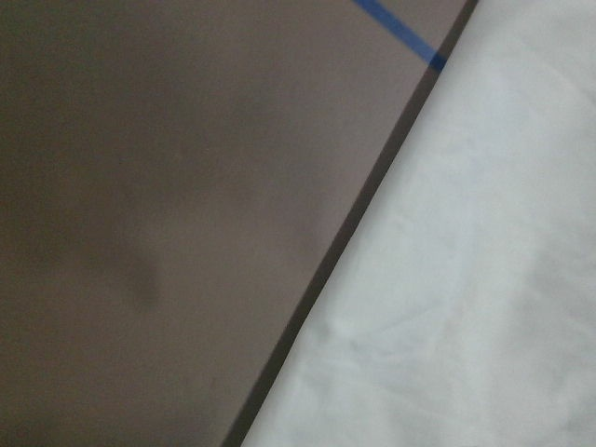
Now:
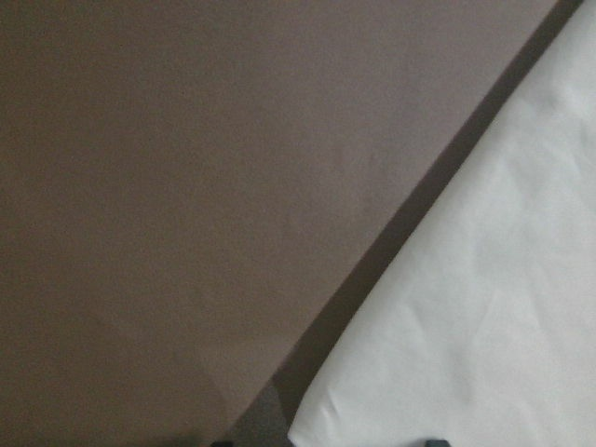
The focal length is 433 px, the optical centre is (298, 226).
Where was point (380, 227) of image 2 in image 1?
[239, 395]
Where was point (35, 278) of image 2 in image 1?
out of view
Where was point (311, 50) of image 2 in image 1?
[168, 279]
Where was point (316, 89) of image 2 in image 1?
[175, 307]
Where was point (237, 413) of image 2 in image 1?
out of view
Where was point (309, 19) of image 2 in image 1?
[163, 257]
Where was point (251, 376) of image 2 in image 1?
out of view
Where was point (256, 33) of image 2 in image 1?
[123, 275]
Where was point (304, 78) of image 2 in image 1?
[165, 300]
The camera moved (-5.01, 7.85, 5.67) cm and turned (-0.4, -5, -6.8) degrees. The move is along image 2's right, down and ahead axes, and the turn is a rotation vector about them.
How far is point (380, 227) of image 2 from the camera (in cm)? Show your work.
Match in image 1: (239, 395)
Lens distortion: small
Without the rotation = (239, 395) rotated by (0.4, 5, 6.8) degrees = (258, 384)
Shift in y = 384 - 227 = 157 px
Pixels from centre = 384 - 226 = 158 px
Depth = (focal length × move down - pixels from centre × move ahead) / shift = (433 × 7.85 - 158 × 5.67) / 157 = (3399.05 - 895.86) / 157 = 2503.19 / 157 = 15.9 cm
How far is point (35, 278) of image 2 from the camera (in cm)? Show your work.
Match in image 1: out of view, so can't triangulate
Depth by eye ≈ 14.1 cm
